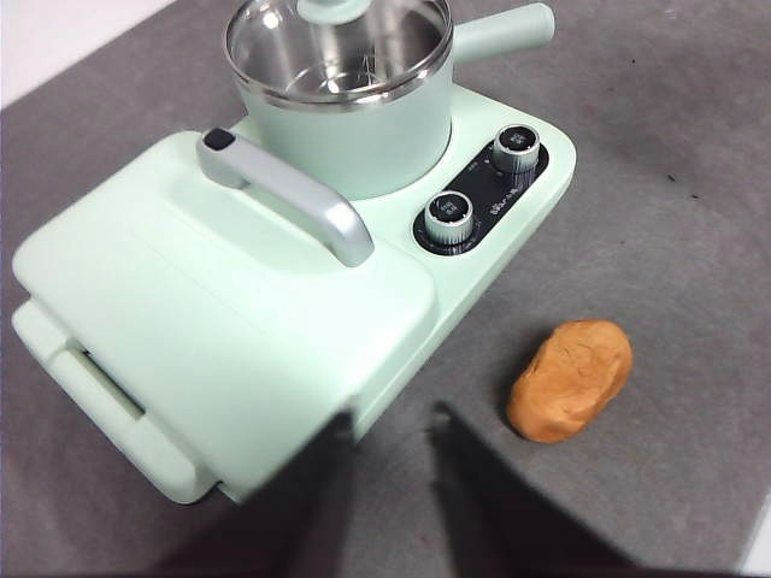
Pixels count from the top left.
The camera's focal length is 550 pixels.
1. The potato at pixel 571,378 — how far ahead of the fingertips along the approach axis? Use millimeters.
~184 mm
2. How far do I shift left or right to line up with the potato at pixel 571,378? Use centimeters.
right 10.5 cm
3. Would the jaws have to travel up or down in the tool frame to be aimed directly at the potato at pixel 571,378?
down
